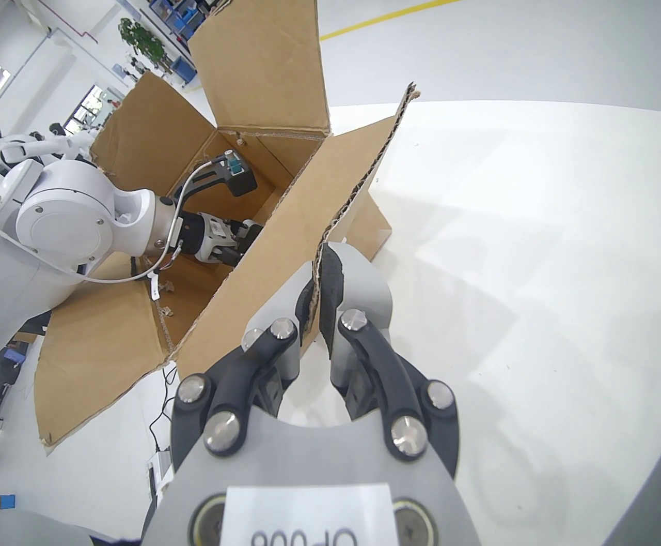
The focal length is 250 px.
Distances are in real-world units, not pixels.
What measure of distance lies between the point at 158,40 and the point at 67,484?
21.463 feet

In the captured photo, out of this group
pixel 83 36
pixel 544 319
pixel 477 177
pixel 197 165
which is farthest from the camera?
pixel 83 36

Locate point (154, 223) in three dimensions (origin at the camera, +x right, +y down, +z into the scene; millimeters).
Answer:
(-183, -45, 267)

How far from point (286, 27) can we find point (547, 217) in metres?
0.286

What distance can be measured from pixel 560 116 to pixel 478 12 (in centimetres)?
178.3

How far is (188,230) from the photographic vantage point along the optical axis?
30.4 cm

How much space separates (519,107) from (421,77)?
1399 mm

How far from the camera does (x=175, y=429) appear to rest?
0.061 meters

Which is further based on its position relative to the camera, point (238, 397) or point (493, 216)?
point (493, 216)

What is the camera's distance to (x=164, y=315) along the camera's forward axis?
0.268 metres

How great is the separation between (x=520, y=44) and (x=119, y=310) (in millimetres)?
1786

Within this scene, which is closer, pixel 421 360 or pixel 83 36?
pixel 421 360

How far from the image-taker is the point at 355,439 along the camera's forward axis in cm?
5.7

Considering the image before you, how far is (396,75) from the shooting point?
147.7 centimetres

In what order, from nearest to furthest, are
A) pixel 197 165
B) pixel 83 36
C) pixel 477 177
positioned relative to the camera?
pixel 477 177 → pixel 197 165 → pixel 83 36

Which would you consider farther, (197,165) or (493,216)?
(197,165)

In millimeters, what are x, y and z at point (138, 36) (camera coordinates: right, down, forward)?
(-3407, -4254, 4188)

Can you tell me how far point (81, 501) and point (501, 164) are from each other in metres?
2.905

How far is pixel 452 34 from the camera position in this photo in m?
1.333

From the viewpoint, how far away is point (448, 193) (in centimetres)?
30.0

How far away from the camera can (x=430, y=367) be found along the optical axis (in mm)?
237

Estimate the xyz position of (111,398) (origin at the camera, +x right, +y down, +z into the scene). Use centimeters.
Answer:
(-17.0, 10.9, 19.1)

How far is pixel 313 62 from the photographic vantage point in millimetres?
181
